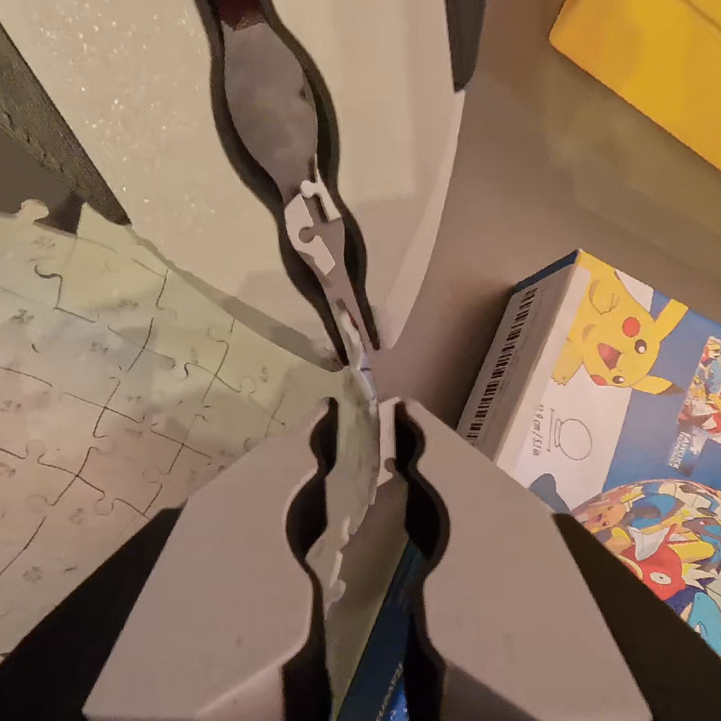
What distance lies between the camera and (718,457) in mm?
185

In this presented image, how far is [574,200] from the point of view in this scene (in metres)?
0.240

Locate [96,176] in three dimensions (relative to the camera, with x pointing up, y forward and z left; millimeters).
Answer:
(28, 100, 44)

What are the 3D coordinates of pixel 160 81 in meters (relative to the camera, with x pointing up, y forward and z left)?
(0.040, 0.095, 0.031)

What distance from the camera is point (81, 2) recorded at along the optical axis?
0.089 m

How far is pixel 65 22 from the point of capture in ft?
0.293

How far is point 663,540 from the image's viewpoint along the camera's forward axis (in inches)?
7.00

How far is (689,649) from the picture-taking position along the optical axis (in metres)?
0.065

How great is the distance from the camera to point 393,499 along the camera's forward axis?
213 millimetres

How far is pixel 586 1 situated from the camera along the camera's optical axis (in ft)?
0.701

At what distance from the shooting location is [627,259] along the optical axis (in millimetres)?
242

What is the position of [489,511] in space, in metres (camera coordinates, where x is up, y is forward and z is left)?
(-0.027, 0.091, -0.022)
